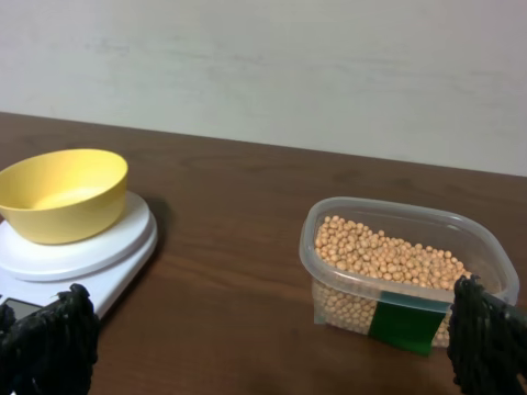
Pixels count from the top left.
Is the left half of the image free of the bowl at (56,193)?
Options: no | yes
no
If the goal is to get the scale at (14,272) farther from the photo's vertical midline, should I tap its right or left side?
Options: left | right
right
